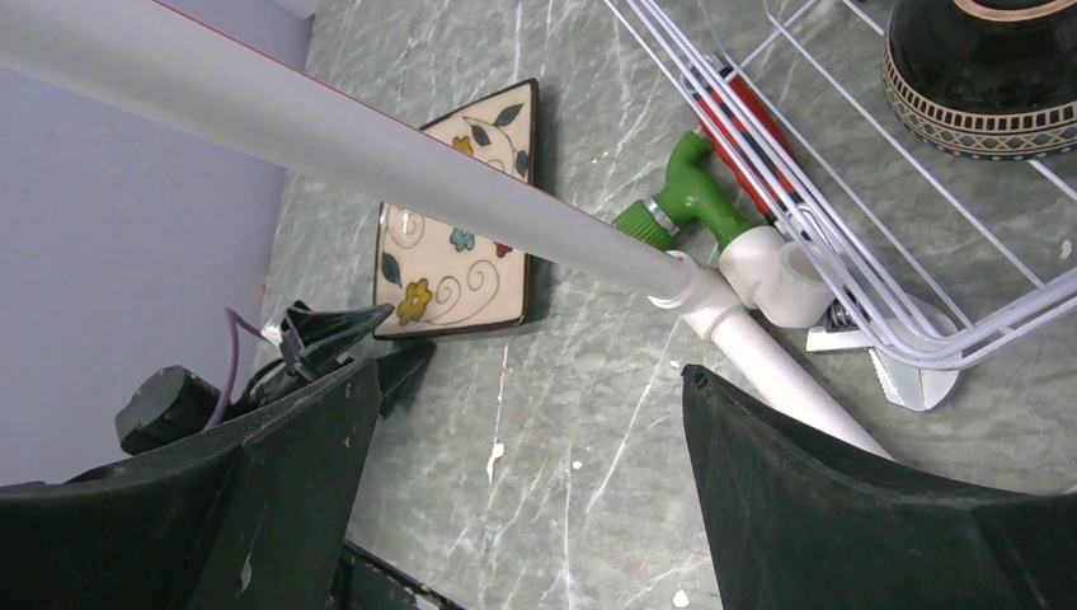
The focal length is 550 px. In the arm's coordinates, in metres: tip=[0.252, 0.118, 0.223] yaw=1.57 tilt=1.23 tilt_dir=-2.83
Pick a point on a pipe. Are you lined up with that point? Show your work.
Pipe: pixel (382, 167)
Where the gripper would land if it went straight down: (793, 406)
Error right in the picture ≈ -0.028 m
Error up in the picture ≈ 0.058 m
Picture right, in the arm's axes = (cos(yaw), sin(yaw)) = (cos(1.57), sin(1.57)) = (0.001, 1.000)
Picture up, in the arm's axes = (-sin(yaw), cos(yaw)) = (-1.000, 0.001)
Move = error right × picture right + error up × picture up = -0.028 × (0.001, 1.000) + 0.058 × (-1.000, 0.001) = (-0.058, -0.028) m
Goal = tip + move = (0.252, 0.118) + (-0.058, -0.028) = (0.194, 0.090) m
Distance to move = √((-0.058)² + (-0.028)²) = 0.064 m
Lined up (within 0.02 m)? 0.064 ≥ 0.02, so no
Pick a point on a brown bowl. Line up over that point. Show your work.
Brown bowl: pixel (984, 76)
Where the gripper would land if it went straight down: (793, 406)
Error right in the picture ≈ 0.108 m
Error up in the picture ≈ 0.119 m
Picture right, in the arm's axes = (cos(yaw), sin(yaw)) = (cos(1.57), sin(1.57)) = (0.001, 1.000)
Picture up, in the arm's axes = (-sin(yaw), cos(yaw)) = (-1.000, 0.001)
Move = error right × picture right + error up × picture up = 0.108 × (0.001, 1.000) + 0.119 × (-1.000, 0.001) = (-0.119, 0.108) m
Goal = tip + move = (0.252, 0.118) + (-0.119, 0.108) = (0.133, 0.226) m
Distance to move = √((-0.119)² + 0.108²) = 0.161 m
Lined up before moving (within 0.02 m)? 0.161 ≥ 0.02, so no
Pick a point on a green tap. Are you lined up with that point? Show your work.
Green tap: pixel (687, 191)
Where the gripper would land if it went straight down: (793, 406)
Error right in the picture ≈ -0.040 m
Error up in the picture ≈ 0.131 m
Picture right, in the arm's axes = (cos(yaw), sin(yaw)) = (cos(1.57), sin(1.57)) = (0.001, 1.000)
Picture up, in the arm's axes = (-sin(yaw), cos(yaw)) = (-1.000, 0.001)
Move = error right × picture right + error up × picture up = -0.040 × (0.001, 1.000) + 0.131 × (-1.000, 0.001) = (-0.131, -0.040) m
Goal = tip + move = (0.252, 0.118) + (-0.131, -0.040) = (0.121, 0.078) m
Distance to move = √((-0.131)² + (-0.040)²) = 0.137 m
Lined up (within 0.02 m)? 0.137 ≥ 0.02, so no
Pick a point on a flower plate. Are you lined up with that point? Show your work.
Flower plate: pixel (459, 281)
Where the gripper would land if it went straight down: (793, 406)
Error right in the picture ≈ -0.274 m
Error up in the picture ≈ 0.122 m
Picture right, in the arm's axes = (cos(yaw), sin(yaw)) = (cos(1.57), sin(1.57)) = (0.001, 1.000)
Picture up, in the arm's axes = (-sin(yaw), cos(yaw)) = (-1.000, 0.001)
Move = error right × picture right + error up × picture up = -0.274 × (0.001, 1.000) + 0.122 × (-1.000, 0.001) = (-0.122, -0.274) m
Goal = tip + move = (0.252, 0.118) + (-0.122, -0.274) = (0.130, -0.156) m
Distance to move = √((-0.122)² + (-0.274)²) = 0.300 m
Lined up (within 0.02 m)? 0.300 ≥ 0.02, so no
